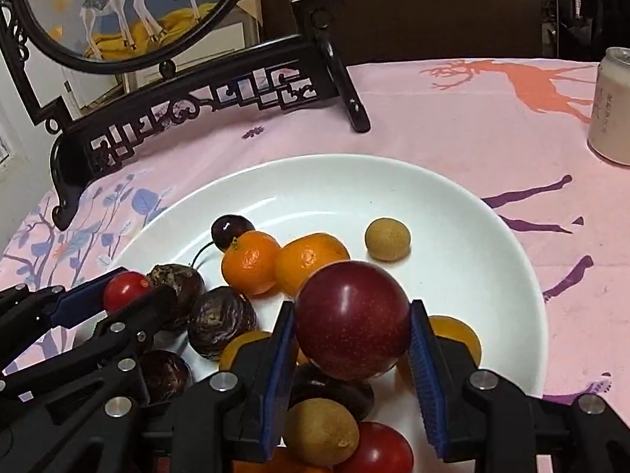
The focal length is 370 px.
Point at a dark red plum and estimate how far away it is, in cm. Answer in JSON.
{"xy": [352, 319], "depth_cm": 9.7}
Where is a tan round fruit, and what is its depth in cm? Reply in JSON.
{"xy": [388, 238], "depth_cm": 20.1}
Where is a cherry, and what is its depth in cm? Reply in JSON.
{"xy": [231, 230], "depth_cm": 21.5}
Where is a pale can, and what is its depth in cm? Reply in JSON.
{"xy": [624, 106], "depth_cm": 21.5}
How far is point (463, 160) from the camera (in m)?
0.283
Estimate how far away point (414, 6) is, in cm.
87.8
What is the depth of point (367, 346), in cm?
9.7
